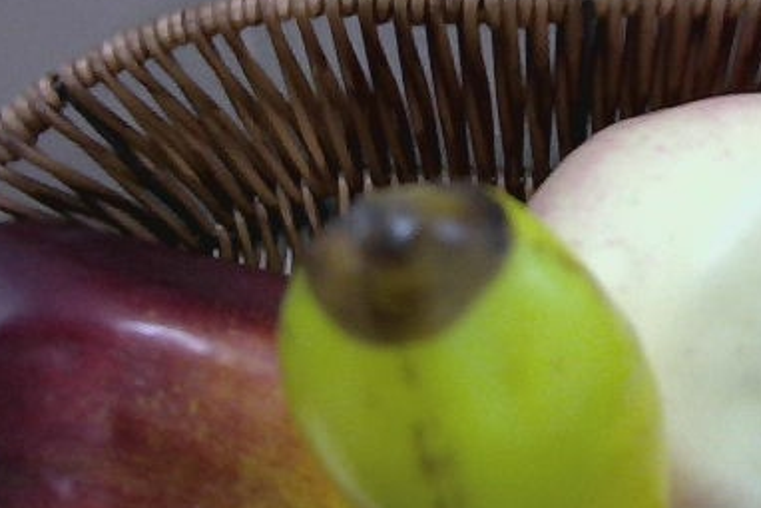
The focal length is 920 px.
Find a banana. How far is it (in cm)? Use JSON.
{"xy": [473, 389], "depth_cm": 9.3}
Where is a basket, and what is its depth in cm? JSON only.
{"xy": [226, 124], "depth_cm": 20.1}
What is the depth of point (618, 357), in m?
0.102
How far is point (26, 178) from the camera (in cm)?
19.8
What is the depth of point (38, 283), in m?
0.173
